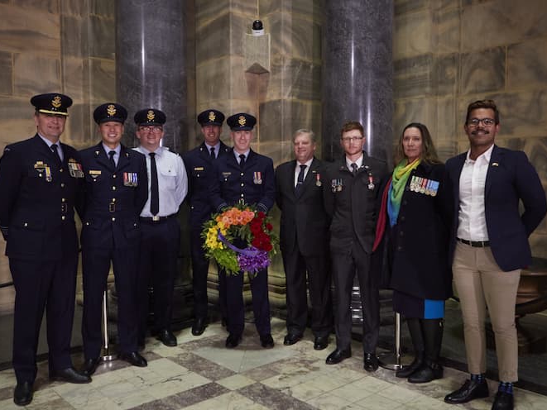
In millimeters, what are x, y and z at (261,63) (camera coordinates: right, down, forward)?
(-141, -1721, 6472)

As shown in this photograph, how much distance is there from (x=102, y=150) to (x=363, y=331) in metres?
2.65

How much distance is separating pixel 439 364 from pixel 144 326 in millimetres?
2607

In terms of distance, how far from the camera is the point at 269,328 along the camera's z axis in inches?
197

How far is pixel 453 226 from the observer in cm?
372

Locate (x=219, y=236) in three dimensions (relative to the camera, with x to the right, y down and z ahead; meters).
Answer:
(-0.46, 0.27, 4.55)

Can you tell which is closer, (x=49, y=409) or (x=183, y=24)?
(x=49, y=409)

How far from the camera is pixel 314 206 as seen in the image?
15.9 feet

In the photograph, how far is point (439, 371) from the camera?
13.7 feet

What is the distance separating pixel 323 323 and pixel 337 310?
1.49ft

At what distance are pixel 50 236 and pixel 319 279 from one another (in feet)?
7.75

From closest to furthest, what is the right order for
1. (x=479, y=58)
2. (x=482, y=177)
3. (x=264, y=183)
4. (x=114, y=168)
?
1. (x=482, y=177)
2. (x=114, y=168)
3. (x=264, y=183)
4. (x=479, y=58)

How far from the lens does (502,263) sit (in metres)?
3.44

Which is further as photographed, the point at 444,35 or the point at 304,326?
the point at 444,35

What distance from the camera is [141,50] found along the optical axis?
215 inches

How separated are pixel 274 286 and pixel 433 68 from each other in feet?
10.7

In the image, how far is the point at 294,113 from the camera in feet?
21.4

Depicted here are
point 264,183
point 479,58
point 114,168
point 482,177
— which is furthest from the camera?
point 479,58

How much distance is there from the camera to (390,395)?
153 inches

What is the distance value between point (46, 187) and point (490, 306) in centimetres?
322

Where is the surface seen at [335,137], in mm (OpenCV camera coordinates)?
(648, -704, 5582)

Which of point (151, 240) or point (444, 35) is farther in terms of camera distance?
point (444, 35)

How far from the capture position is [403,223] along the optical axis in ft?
13.2
